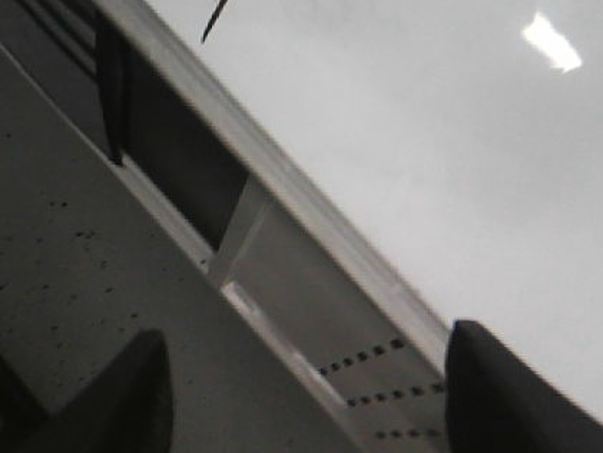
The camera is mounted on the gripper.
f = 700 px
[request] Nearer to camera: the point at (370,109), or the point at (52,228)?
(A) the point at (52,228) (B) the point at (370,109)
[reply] B
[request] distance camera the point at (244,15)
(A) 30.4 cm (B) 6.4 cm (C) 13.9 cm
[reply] A
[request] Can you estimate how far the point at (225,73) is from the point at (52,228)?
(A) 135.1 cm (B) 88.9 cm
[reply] B
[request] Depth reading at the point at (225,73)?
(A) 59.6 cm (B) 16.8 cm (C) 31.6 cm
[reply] C
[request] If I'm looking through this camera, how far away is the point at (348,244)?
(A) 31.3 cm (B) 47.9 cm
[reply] A
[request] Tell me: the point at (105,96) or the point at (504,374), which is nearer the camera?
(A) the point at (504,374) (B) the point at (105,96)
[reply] A
